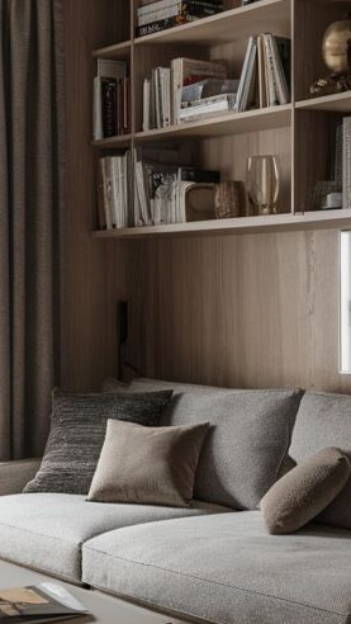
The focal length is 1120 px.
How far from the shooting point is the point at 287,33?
414 centimetres

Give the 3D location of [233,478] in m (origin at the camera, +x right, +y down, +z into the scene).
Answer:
(0.20, 0.57, 3.80)

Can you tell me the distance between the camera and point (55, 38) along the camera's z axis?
463 centimetres

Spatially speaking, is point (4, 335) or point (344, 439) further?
point (4, 335)

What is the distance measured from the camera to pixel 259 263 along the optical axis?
431cm

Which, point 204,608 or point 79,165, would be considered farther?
point 79,165

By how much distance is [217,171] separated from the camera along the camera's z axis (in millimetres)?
4433

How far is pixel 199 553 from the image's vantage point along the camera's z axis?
3.10m

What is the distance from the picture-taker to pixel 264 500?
3.37 metres

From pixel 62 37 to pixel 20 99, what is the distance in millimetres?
363

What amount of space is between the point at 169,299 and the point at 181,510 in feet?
4.04

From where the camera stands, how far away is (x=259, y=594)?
2813 millimetres

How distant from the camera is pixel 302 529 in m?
3.37

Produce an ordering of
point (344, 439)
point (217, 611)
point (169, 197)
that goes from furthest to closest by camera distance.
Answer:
point (169, 197) > point (344, 439) > point (217, 611)

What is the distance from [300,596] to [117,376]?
227 centimetres

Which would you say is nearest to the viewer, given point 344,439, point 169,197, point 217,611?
point 217,611

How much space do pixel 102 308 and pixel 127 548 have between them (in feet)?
5.56

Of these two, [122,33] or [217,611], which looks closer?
[217,611]

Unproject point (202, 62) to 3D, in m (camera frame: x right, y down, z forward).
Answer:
(0.10, -0.94, 4.26)

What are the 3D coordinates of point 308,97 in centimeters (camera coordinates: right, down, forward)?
(44, -71, 370)

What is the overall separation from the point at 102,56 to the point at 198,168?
25.9 inches

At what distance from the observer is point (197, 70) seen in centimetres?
427

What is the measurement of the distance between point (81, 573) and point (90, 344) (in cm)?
150
